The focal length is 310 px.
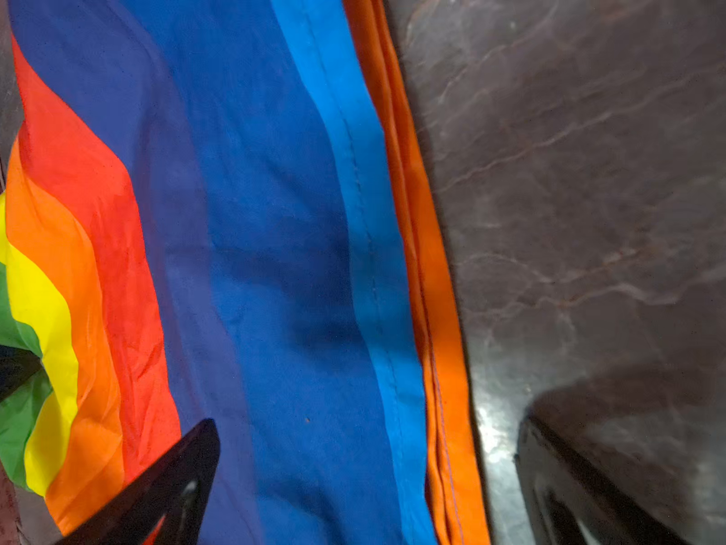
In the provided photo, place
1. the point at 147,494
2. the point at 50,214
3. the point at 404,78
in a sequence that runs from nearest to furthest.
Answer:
the point at 147,494 → the point at 404,78 → the point at 50,214

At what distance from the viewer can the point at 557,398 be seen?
0.298 feet

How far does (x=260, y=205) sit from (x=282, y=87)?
0.039 m

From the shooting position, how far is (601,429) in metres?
0.086

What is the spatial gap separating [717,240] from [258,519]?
198 mm

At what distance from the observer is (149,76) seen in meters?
0.133

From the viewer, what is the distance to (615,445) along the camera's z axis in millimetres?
85

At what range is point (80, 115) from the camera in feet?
0.538

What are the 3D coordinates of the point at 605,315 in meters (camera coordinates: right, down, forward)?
(0.065, 0.011, 0.082)

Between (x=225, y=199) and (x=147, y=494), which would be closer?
(x=147, y=494)

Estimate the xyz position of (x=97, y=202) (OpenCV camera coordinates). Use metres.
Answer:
(-0.159, -0.039, 0.181)

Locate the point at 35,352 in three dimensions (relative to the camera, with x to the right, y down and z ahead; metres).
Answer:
(-0.277, 0.063, 0.258)

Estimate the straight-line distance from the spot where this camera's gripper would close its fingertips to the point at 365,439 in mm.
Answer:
29

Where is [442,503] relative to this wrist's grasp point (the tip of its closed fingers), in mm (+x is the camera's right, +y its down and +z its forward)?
(29, 28, 14)

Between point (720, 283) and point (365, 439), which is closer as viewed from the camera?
point (720, 283)

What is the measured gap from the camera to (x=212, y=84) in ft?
0.380

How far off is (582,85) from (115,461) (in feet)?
1.077

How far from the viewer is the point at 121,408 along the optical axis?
0.683ft

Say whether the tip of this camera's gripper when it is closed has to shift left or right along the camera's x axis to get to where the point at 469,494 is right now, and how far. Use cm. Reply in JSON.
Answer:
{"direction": "right", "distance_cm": 3.8}

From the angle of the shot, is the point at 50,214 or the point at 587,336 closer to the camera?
the point at 587,336

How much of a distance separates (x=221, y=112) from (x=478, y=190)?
3.89 inches

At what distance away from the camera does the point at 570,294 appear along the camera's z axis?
0.282 feet

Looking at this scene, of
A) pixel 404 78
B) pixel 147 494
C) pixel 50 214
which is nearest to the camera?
pixel 147 494

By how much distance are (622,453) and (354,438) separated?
0.085 m

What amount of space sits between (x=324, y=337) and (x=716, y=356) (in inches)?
4.29

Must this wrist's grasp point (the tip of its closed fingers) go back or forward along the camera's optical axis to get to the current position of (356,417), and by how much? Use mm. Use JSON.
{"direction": "forward", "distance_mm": 26}

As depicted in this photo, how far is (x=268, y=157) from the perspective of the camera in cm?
11.0
